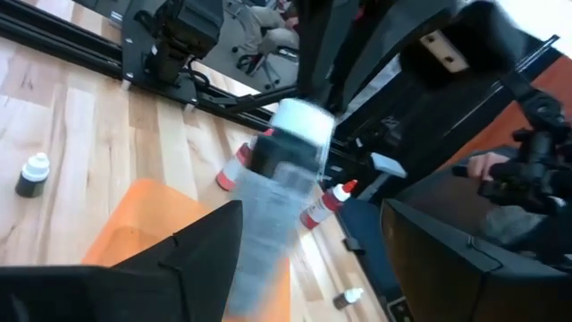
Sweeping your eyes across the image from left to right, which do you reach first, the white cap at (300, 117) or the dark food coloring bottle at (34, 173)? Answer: The dark food coloring bottle
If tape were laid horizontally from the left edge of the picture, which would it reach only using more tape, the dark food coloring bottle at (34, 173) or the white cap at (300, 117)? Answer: The white cap
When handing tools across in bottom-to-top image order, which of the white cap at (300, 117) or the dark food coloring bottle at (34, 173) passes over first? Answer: The dark food coloring bottle
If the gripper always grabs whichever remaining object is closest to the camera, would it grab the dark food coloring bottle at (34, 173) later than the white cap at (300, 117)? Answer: Yes
